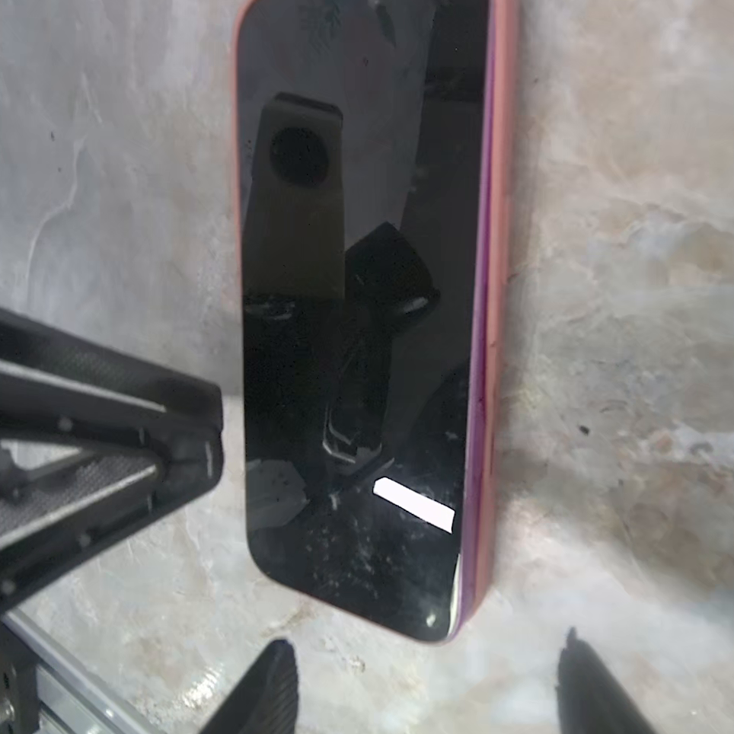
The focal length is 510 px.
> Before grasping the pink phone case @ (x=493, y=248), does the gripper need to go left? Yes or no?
No.
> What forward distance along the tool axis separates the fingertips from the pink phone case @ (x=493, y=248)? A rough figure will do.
5 cm.
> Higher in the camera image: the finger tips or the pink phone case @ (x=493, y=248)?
The pink phone case @ (x=493, y=248).
